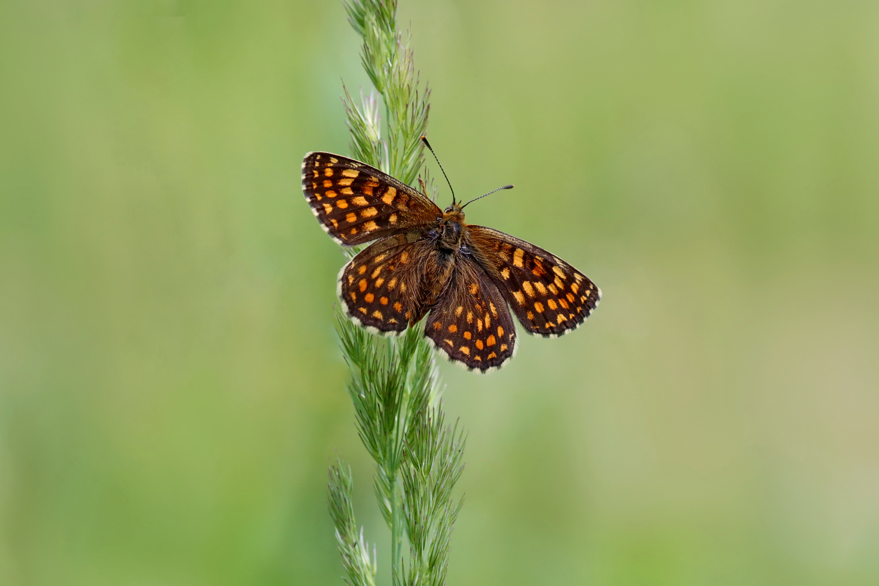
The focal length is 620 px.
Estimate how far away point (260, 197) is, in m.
0.099
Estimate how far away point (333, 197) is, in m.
0.069
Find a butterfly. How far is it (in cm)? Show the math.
Pixel: (439, 265)
Opposite edges: (303, 189), (566, 331)
Apparent span = sqrt((566 - 303)^2 + (331 - 189)^2) = 299 px
Physical span ≈ 3.5 cm
Depth = focal length * physical span / apparent span = 620 * 3.5 / 299 = 7.3 cm
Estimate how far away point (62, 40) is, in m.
0.100
